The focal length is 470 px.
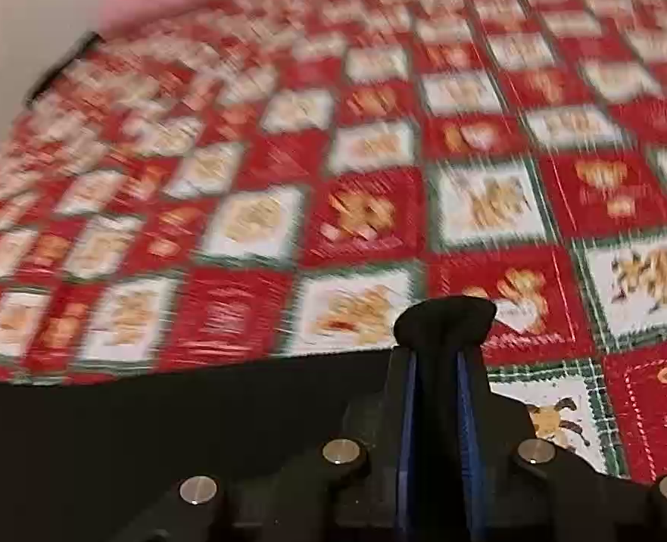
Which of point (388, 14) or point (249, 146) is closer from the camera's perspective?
point (249, 146)

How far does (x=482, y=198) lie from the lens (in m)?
0.328

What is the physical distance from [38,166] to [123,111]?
0.610 feet

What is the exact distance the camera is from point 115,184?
20.66 inches

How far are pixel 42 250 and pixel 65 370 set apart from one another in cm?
21.9

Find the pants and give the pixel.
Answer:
(108, 421)

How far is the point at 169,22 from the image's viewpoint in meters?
1.085

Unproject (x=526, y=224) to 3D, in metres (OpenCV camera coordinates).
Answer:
(0.132, -0.031, 0.299)

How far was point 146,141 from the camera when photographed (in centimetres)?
57.6

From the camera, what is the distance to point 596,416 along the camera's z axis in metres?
0.202

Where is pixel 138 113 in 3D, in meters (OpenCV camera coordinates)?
(-0.316, -0.235, 0.660)

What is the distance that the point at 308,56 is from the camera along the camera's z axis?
60.8 centimetres

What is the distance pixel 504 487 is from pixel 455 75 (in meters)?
0.480

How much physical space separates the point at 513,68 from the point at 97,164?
556 millimetres

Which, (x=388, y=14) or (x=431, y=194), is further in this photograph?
(x=388, y=14)

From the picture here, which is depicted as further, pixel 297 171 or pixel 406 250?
pixel 297 171

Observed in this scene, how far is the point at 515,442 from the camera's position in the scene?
0.255 feet

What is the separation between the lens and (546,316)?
0.250 metres
